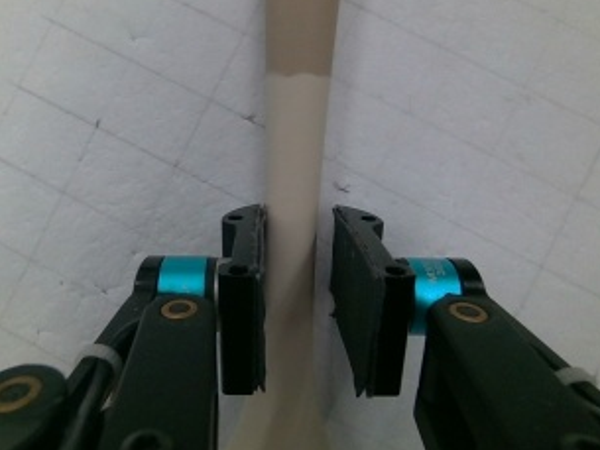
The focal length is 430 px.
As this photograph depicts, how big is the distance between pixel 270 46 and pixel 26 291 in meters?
0.090

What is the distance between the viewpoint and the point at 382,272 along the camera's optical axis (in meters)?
0.072

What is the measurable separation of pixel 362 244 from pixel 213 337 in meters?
0.034

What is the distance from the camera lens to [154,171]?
0.356ft

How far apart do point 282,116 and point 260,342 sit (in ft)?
0.174

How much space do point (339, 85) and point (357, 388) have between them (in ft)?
0.240

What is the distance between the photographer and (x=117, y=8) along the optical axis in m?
0.108

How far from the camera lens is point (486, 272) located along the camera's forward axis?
114mm

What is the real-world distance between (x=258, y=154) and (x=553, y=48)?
8.1 centimetres

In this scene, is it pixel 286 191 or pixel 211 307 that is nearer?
pixel 211 307

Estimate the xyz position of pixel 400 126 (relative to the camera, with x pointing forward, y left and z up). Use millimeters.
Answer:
(113, -26, 25)

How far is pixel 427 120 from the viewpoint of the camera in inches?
4.47

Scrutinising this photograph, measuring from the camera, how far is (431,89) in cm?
11.4

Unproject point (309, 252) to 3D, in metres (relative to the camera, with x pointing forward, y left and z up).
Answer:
(0.095, -0.002, -0.006)

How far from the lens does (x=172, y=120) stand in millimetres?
109

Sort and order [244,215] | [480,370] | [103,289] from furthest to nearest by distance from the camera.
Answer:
1. [103,289]
2. [244,215]
3. [480,370]

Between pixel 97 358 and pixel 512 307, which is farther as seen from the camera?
pixel 512 307

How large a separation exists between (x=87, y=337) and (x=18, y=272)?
0.025 metres

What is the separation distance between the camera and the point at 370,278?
2.86 inches

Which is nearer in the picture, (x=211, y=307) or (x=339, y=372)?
(x=211, y=307)

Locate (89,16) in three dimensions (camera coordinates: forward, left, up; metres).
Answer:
(0.107, 0.056, 0.055)

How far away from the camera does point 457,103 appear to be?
114 millimetres

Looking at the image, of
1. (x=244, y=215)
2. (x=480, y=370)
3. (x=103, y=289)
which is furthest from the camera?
(x=103, y=289)
